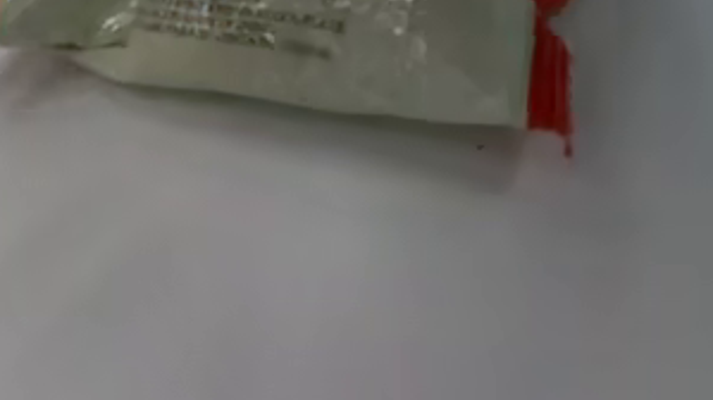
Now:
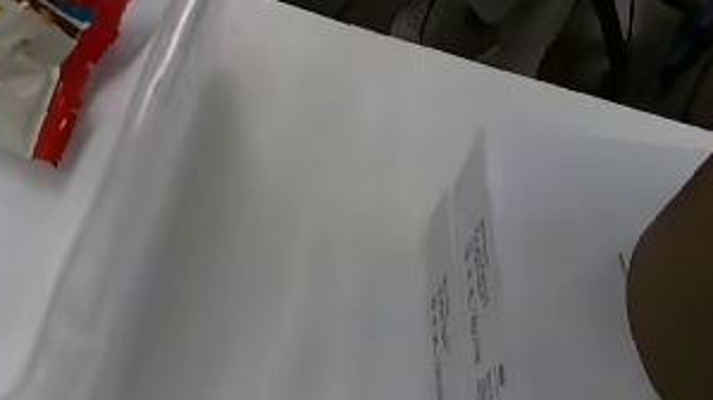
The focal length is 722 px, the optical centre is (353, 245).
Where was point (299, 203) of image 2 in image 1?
out of view
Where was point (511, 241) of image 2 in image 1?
out of view
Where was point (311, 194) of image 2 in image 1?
out of view
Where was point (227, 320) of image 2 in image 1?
out of view
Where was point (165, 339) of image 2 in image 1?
out of view
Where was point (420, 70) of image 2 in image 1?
out of view
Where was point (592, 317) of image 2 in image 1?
out of view
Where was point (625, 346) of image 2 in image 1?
out of view
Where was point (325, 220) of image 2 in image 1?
out of view
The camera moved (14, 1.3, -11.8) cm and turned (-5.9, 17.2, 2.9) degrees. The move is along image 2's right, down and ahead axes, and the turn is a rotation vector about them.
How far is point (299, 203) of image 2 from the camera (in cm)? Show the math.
Match in image 1: out of view, so can't triangulate
Depth ≈ 42.7 cm
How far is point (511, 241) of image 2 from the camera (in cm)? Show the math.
Match in image 1: out of view, so can't triangulate
Depth ≈ 31.5 cm
